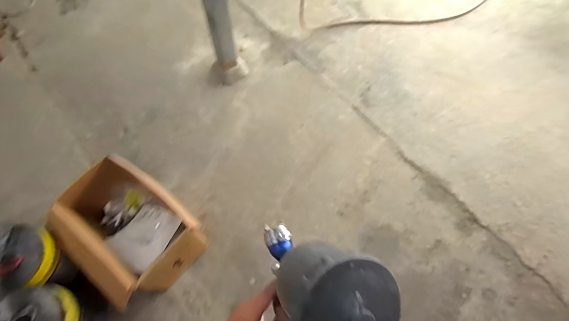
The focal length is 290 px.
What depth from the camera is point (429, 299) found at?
1.323m

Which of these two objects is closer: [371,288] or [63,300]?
[371,288]

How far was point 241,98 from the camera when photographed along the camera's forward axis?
183.0 cm

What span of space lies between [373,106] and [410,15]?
0.871 m

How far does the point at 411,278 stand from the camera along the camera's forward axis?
54.32 inches

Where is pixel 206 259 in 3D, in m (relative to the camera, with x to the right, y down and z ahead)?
(-0.377, 0.482, 1.410)

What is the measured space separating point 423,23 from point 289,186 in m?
1.546

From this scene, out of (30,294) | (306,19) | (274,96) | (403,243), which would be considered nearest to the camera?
(30,294)

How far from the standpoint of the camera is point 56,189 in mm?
1504

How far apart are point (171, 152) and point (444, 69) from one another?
180.9 centimetres

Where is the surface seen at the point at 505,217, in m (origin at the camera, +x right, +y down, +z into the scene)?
(1.117, 0.289, 1.467)

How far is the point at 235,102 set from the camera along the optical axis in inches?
71.16

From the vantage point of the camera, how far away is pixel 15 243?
1072mm

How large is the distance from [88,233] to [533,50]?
2648 mm

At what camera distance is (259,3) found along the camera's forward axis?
2.206 meters

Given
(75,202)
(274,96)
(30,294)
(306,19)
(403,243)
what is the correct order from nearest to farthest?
(30,294) → (75,202) → (403,243) → (274,96) → (306,19)

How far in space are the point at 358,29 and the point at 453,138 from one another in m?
1.002

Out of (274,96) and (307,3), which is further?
(307,3)

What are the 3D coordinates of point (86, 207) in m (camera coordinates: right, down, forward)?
(-0.897, 0.213, 1.324)

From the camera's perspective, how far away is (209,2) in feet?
4.698

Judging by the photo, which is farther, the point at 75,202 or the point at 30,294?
the point at 75,202

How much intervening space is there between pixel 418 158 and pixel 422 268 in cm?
60.6

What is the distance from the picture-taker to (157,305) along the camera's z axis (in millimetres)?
1291
